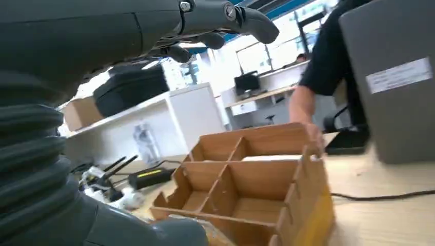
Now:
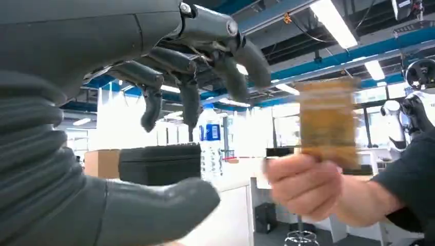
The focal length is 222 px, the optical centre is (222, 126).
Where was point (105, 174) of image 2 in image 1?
[86, 120]
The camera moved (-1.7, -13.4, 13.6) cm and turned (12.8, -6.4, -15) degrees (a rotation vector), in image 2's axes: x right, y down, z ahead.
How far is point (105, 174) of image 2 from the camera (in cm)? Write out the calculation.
Same point in image 1: (86, 120)
Lens distortion: small
Without the rotation = (86, 120) rotated by (-12.8, 6.4, 15) degrees = (117, 138)
Shift in y = 138 - 174 = -36 px
Pixels from centre = 138 - 126 = 12 px
Depth = (focal length * move down - pixels from centre * move ahead) / shift = (222 * (-13.4) - 12 * 13.6) / (-36) = (-2974.8 - 163.2) / (-36) = -3138 / (-36) = 87.2 cm
